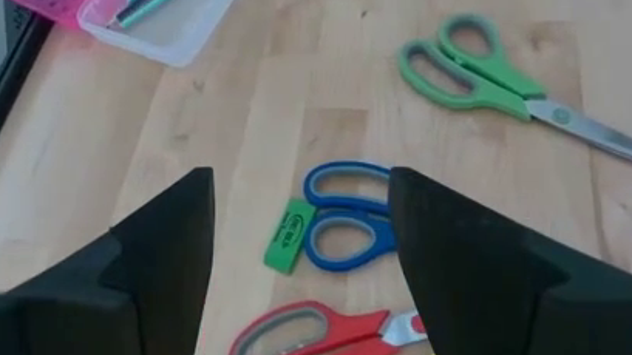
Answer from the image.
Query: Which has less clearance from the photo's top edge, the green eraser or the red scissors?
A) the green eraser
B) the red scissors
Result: A
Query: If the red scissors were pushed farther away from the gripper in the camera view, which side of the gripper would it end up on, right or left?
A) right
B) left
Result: A
